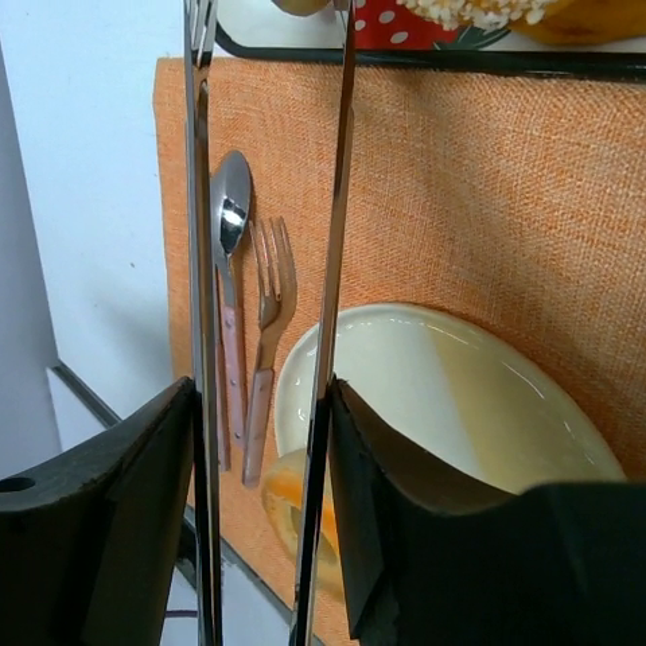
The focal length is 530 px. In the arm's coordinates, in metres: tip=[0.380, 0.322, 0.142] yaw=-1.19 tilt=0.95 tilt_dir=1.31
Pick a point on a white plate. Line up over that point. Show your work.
White plate: pixel (444, 382)
Going straight down, the gripper lands at: (475, 304)
Error right in the image ≈ -0.008 m
Error up in the image ≈ -0.039 m
Image right, in the arm's axes = (cos(yaw), sin(yaw)) = (cos(-1.19), sin(-1.19)) = (0.372, -0.928)
Image up, in the arm's axes = (-sin(yaw), cos(yaw)) = (0.928, 0.372)
Move = error right × image right + error up × image up = -0.008 × (0.372, -0.928) + (-0.039) × (0.928, 0.372) = (-0.039, -0.007) m
Goal = tip + move = (0.380, 0.322) + (-0.039, -0.007) = (0.341, 0.315) m
Distance to move = √((-0.039)² + (-0.007)²) = 0.040 m
Lined up before the move (within 0.02 m)? 0.040 ≥ 0.02, so no
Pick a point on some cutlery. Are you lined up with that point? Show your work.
Cutlery: pixel (275, 259)
Going straight down, the gripper lands at: (475, 304)
Error right in the image ≈ -0.127 m
Error up in the image ≈ -0.004 m
Image right, in the arm's axes = (cos(yaw), sin(yaw)) = (cos(-1.19), sin(-1.19)) = (0.372, -0.928)
Image up, in the arm's axes = (-sin(yaw), cos(yaw)) = (0.928, 0.372)
Move = error right × image right + error up × image up = -0.127 × (0.372, -0.928) + (-0.004) × (0.928, 0.372) = (-0.051, 0.116) m
Goal = tip + move = (0.380, 0.322) + (-0.051, 0.116) = (0.329, 0.438) m
Distance to move = √((-0.051)² + 0.116²) = 0.127 m
Lined up (within 0.02 m)? 0.127 ≥ 0.02, so no
